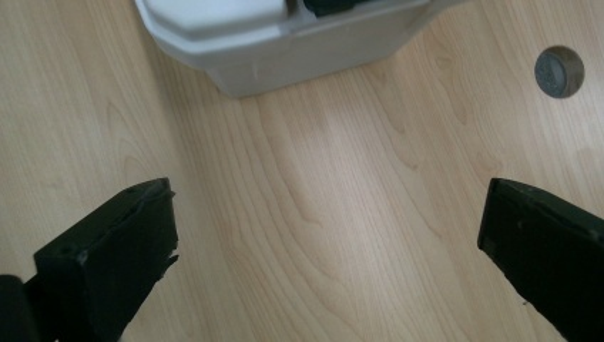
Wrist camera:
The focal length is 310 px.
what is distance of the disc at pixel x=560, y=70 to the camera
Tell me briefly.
Roughly 29.1cm from the viewpoint.

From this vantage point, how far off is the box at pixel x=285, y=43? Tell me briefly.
Roughly 13.8cm from the viewpoint.

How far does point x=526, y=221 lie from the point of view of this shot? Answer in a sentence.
Point x=526, y=221 sits about 7.2cm away.

